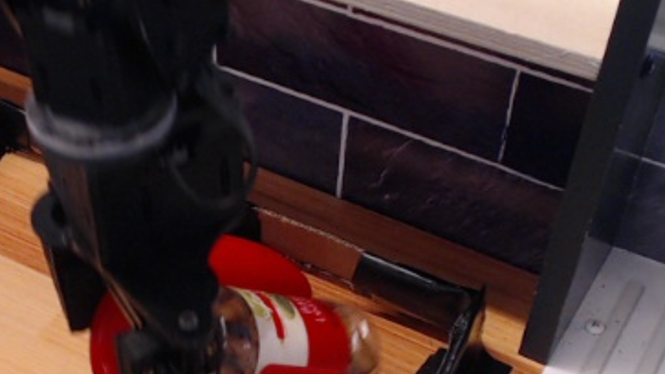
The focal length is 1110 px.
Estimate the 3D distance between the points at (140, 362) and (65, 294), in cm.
7.1
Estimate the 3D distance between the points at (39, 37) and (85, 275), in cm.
11.4
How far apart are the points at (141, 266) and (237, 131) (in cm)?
4.7
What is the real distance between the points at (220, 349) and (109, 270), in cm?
4.0
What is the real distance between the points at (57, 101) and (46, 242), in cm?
8.7
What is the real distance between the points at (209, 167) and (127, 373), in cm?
6.6
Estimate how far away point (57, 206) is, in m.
0.353
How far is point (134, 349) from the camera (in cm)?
31.4
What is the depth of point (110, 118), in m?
0.276
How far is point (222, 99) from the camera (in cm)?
29.3
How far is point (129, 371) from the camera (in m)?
0.323
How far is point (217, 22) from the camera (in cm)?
28.5
